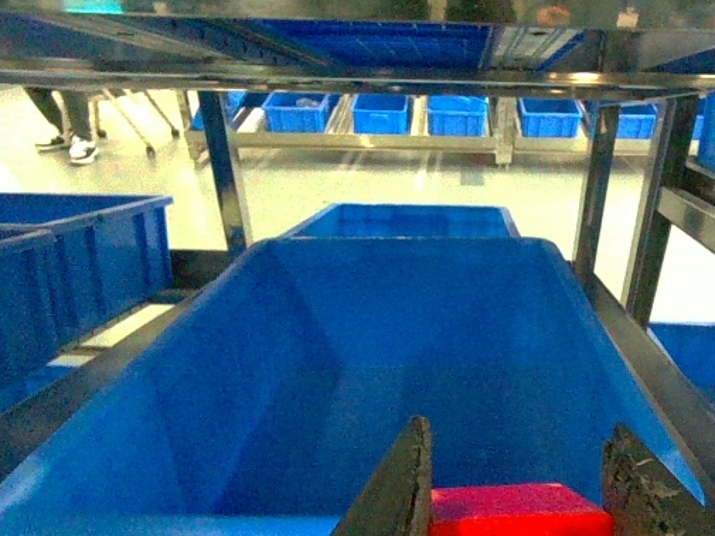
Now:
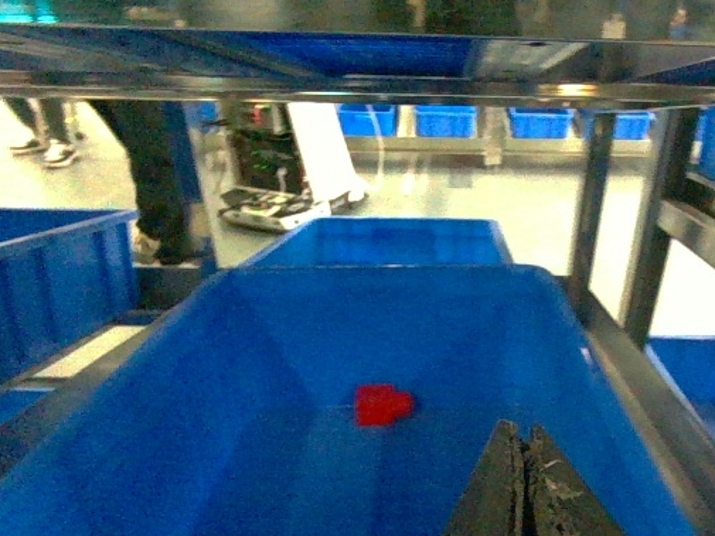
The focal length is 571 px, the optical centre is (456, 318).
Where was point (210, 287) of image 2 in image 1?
[251, 255]
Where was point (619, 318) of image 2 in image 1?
[622, 301]
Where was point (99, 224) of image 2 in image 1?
[140, 207]
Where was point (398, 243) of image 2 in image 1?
[415, 229]
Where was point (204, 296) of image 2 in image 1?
[247, 262]
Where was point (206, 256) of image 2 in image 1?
[235, 241]
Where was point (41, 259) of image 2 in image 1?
[92, 236]
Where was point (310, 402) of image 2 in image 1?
[338, 362]
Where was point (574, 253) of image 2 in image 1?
[579, 244]
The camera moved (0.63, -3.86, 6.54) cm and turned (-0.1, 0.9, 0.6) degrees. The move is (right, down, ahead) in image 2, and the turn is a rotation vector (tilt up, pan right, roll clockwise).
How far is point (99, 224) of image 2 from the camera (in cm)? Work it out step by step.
Match in image 1: (140, 207)
Lens distortion: small
Without the rotation = (140, 207) rotated by (0.1, -0.9, -0.6) degrees = (127, 208)
Parallax in x = 127 - 99 = 28 px
Pixels from centre = 127 - 456 = -329 px
Depth = (focal length * move right - pixels from centre * move ahead) / parallax = (571 * 0.63 - (-329) * 6.54) / 28 = (359.73 - (-2151.66)) / 28 = 2511.39 / 28 = 89.7 cm
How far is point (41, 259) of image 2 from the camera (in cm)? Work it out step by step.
Match in image 1: (92, 236)
Lens distortion: small
Without the rotation = (92, 236) rotated by (0.1, -0.9, -0.6) degrees = (78, 238)
Parallax in x = 78 - 41 = 37 px
Pixels from centre = 78 - 456 = -378 px
Depth = (focal length * move right - pixels from centre * move ahead) / parallax = (571 * 0.63 - (-378) * 6.54) / 37 = (359.73 - (-2472.12)) / 37 = 2831.85 / 37 = 76.5 cm
